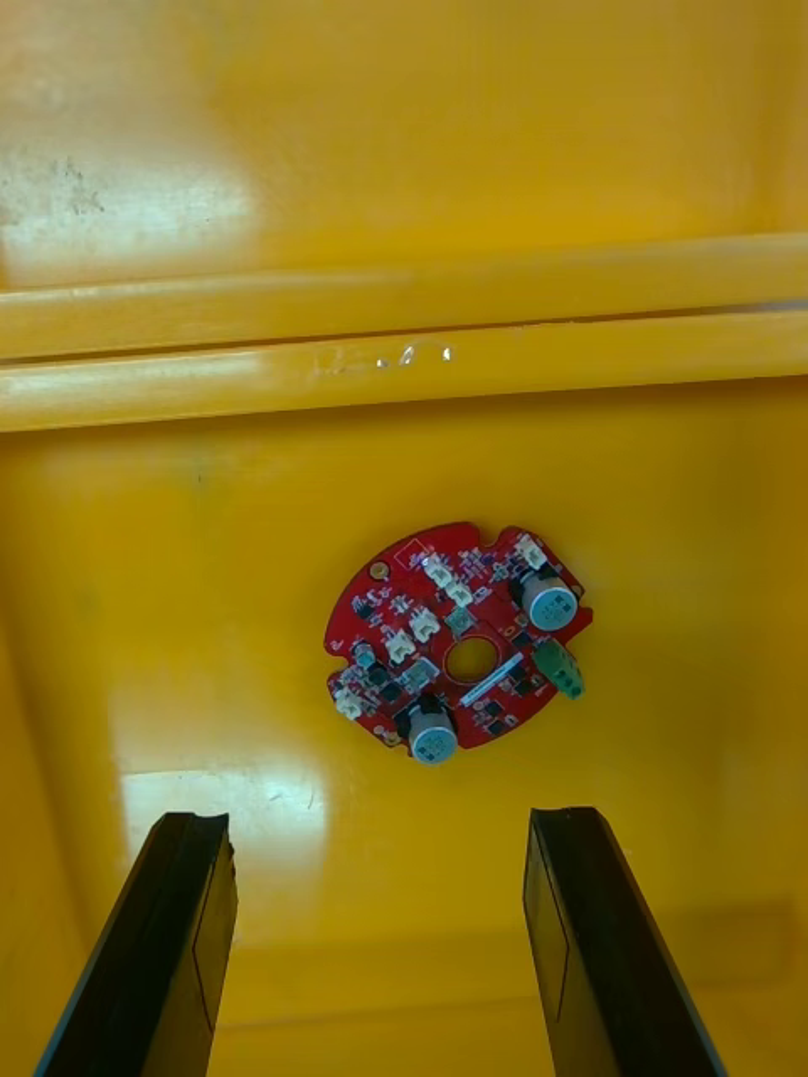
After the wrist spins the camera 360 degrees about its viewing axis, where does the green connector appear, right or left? right
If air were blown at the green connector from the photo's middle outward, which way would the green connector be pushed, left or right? right
